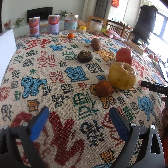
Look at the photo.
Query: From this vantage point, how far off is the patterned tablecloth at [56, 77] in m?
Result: approx. 0.161 m
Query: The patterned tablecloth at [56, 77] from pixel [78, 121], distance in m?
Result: approx. 0.099 m
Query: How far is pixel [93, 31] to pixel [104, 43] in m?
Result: approx. 0.187 m
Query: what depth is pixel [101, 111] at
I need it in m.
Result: approx. 0.130 m
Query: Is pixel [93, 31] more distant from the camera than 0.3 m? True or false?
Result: true
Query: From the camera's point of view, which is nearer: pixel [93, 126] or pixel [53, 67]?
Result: pixel [93, 126]
